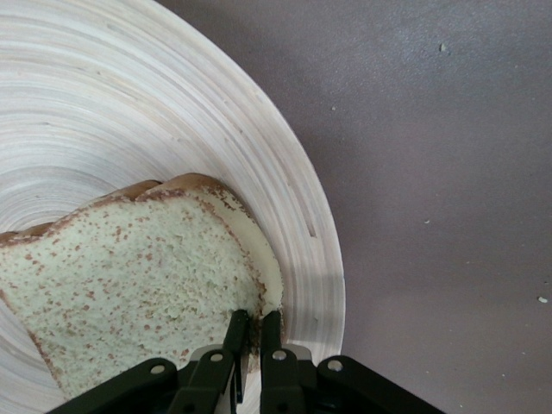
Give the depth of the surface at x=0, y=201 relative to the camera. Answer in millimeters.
175 millimeters

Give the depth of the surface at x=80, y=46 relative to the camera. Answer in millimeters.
136 millimeters

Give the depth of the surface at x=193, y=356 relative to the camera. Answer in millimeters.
126 millimeters

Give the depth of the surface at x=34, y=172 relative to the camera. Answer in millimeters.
168 millimeters

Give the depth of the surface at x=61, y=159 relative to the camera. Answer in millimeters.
164 millimeters

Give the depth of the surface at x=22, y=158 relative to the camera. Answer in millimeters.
165 millimeters

